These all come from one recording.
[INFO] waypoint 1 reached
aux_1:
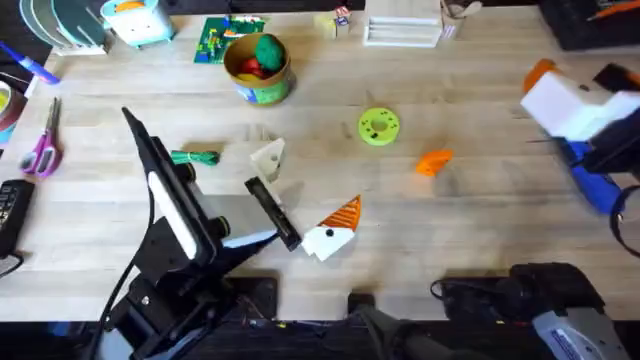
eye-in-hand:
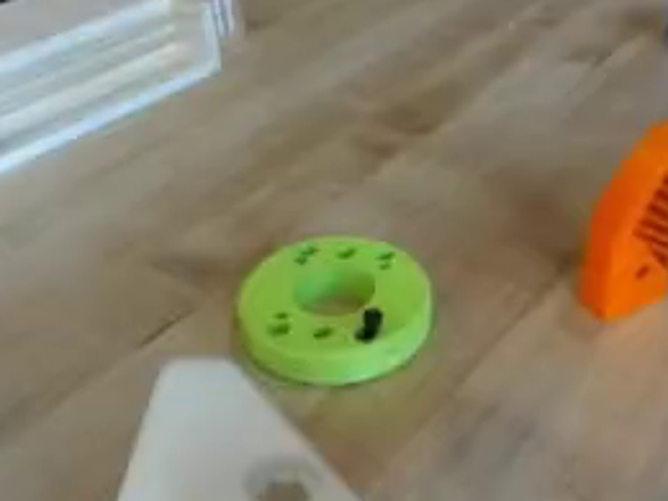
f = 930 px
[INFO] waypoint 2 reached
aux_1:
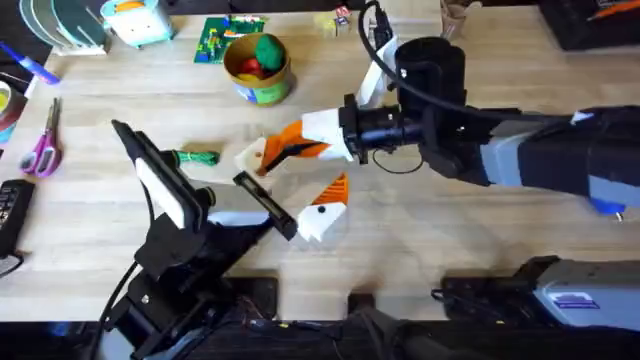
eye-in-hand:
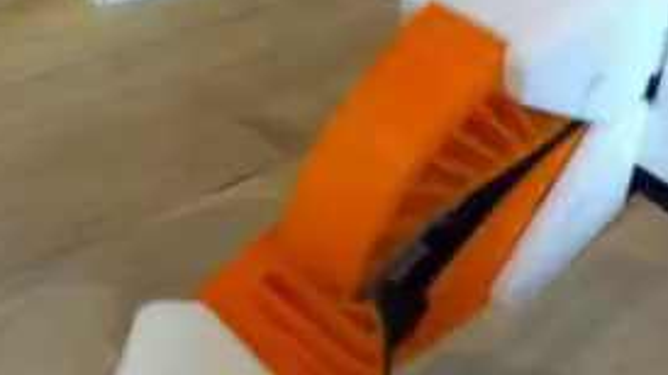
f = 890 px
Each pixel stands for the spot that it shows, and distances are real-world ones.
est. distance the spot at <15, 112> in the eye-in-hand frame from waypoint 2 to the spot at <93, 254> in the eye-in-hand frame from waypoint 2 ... 4.7 inches
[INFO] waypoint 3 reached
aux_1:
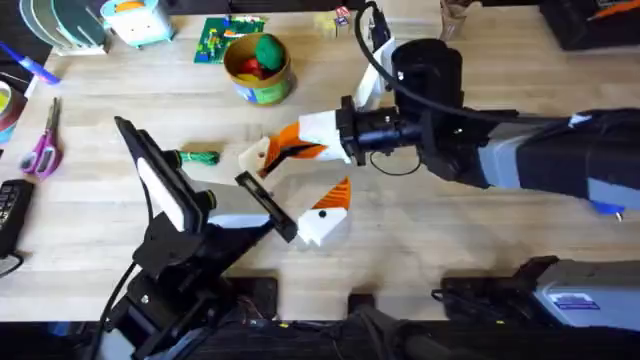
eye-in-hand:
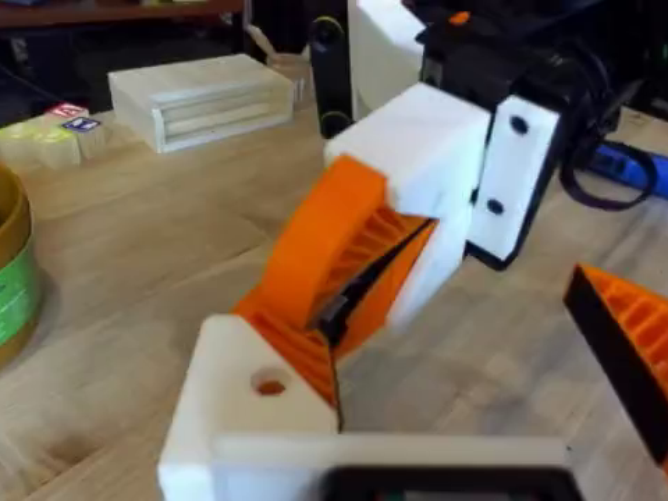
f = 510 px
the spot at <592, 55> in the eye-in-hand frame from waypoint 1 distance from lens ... 25.9 inches
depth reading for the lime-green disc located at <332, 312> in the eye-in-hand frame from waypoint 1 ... 17.4 inches
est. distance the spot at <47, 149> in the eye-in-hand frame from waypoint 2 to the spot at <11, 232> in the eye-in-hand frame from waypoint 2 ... 2.5 inches
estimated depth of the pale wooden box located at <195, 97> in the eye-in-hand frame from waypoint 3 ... 22.9 inches
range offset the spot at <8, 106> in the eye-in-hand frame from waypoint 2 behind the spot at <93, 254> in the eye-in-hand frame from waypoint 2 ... 3.2 inches
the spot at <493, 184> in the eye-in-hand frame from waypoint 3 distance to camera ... 8.1 inches
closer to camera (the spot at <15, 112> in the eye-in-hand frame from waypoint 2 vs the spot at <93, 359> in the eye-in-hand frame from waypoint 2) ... the spot at <93, 359> in the eye-in-hand frame from waypoint 2
